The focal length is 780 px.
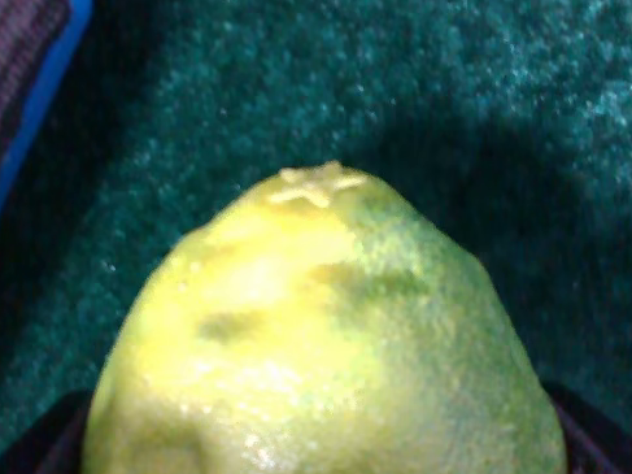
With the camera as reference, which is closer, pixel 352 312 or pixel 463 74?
pixel 352 312

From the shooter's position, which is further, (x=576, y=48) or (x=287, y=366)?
(x=576, y=48)

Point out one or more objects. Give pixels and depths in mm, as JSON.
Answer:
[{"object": "fruit", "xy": [319, 386], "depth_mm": 83}]

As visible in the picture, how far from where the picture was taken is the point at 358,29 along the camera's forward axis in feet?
0.399

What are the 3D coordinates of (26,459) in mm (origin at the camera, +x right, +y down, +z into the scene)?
(-36, 28, 97)

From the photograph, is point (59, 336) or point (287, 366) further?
point (59, 336)

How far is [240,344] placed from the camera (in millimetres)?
87

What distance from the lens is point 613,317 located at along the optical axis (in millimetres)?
138

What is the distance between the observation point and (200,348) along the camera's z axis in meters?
0.088

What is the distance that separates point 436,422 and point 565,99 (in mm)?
64

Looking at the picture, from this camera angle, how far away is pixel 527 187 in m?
0.131

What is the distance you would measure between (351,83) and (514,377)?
53 mm

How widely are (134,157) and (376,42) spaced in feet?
0.141

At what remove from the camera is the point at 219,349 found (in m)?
0.087

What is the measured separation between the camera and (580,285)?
13.6cm

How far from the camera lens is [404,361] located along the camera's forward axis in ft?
0.282

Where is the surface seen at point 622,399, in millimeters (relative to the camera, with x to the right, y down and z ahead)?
(43, 23, 112)
